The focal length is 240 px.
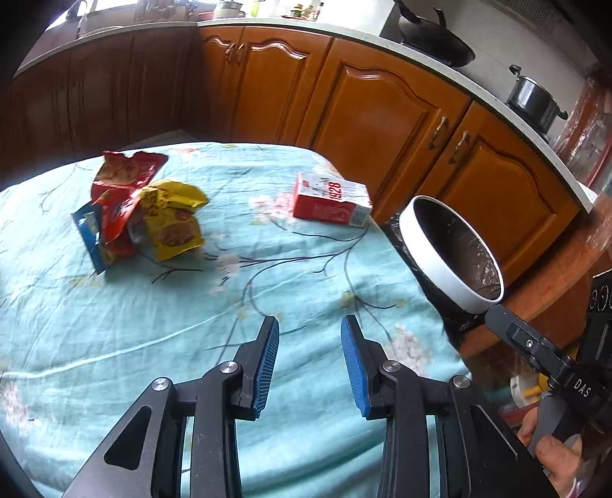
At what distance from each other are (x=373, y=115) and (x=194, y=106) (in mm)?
1025

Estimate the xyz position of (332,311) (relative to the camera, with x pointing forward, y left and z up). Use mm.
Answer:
(192, -17, -44)

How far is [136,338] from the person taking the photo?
12.5 cm

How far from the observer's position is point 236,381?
7.1cm

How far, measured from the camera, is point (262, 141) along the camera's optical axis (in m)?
0.874

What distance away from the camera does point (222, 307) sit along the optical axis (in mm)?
163

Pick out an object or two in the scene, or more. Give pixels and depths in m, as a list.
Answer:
- desk (115,345): 0.114 m

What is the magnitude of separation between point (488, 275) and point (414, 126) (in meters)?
0.425

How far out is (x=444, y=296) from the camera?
0.245 m

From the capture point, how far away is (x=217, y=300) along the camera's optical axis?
0.165 metres

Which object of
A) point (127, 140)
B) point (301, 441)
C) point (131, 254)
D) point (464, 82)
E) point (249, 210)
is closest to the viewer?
point (301, 441)

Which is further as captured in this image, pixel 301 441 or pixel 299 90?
pixel 299 90

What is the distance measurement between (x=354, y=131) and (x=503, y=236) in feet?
1.672

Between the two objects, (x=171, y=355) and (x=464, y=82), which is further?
(x=464, y=82)

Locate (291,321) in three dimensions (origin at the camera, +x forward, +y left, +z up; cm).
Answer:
(17.5, 1.4, -4.7)

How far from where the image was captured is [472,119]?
41.0 cm

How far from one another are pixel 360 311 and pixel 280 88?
2.758 feet

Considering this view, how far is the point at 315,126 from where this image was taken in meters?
0.704
